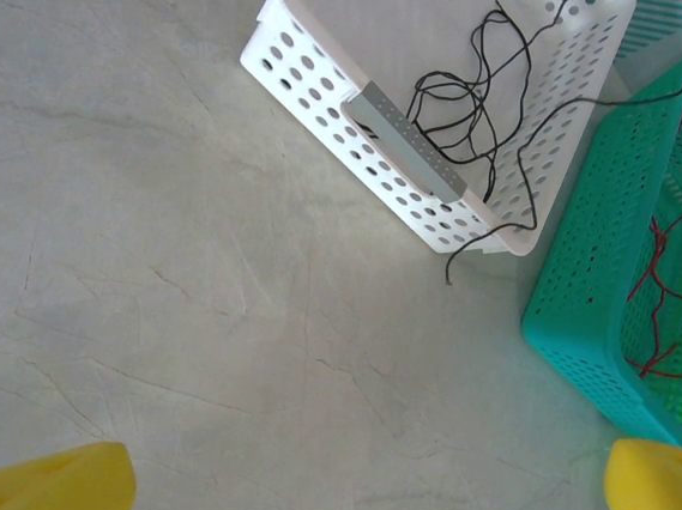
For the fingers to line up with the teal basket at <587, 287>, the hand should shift 0.17 m to the right.
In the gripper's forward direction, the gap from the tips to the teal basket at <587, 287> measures 0.25 m.
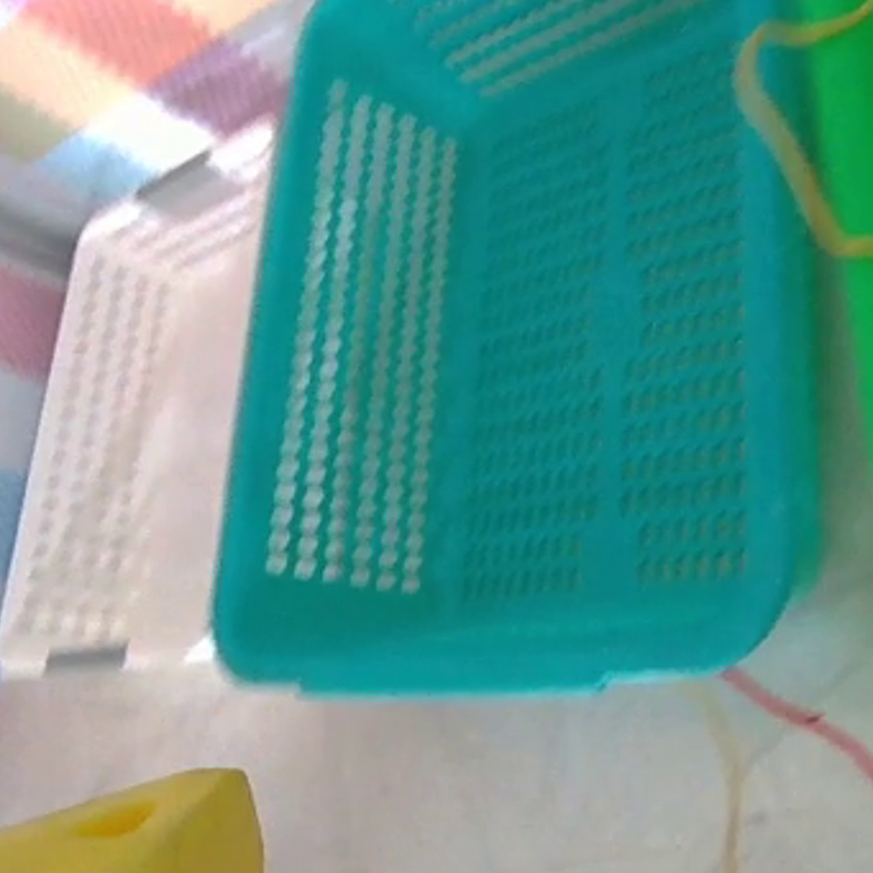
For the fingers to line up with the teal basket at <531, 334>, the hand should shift 0.02 m to the left.
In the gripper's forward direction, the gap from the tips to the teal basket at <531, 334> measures 0.40 m.
